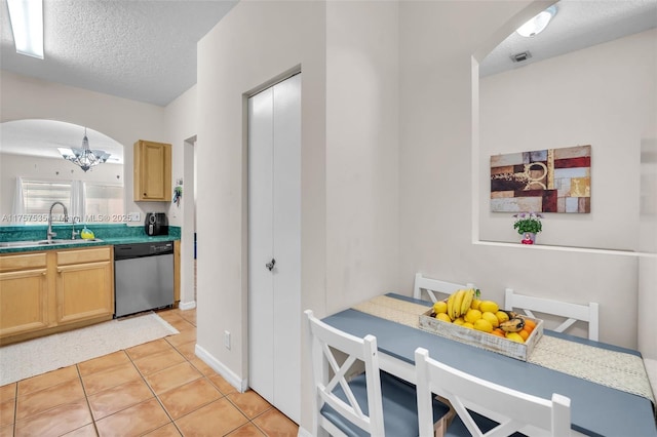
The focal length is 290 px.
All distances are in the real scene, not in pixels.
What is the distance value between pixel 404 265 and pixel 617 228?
197 centimetres

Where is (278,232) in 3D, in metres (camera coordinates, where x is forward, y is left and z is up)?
(1.89, 0.32, -0.09)

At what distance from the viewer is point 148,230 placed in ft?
13.1

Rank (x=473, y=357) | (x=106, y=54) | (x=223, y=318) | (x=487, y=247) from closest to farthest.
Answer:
(x=473, y=357) < (x=487, y=247) < (x=223, y=318) < (x=106, y=54)

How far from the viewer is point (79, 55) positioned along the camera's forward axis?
2.85m

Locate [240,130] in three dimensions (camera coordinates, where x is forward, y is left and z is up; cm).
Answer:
(211, 63, 63)

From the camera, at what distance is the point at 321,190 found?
61.0 inches

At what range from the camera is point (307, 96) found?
162cm

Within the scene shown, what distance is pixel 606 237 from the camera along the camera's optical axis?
2.51m

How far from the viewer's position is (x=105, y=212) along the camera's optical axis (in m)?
3.99

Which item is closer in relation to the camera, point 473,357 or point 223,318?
point 473,357

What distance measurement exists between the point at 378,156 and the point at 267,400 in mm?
1815

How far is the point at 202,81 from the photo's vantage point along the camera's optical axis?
2561mm

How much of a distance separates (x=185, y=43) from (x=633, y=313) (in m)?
3.63

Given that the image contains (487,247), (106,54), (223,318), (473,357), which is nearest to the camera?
(473,357)

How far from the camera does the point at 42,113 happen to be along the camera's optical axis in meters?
3.32

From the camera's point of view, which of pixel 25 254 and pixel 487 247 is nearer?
pixel 487 247

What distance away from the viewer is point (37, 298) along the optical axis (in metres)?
2.95

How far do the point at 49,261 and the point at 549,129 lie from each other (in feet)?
16.7

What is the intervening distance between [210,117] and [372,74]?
4.65 feet

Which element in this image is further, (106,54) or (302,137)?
(106,54)

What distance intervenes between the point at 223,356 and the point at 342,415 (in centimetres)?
150

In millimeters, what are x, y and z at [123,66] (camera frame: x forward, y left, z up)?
(3053, 2129, 1585)
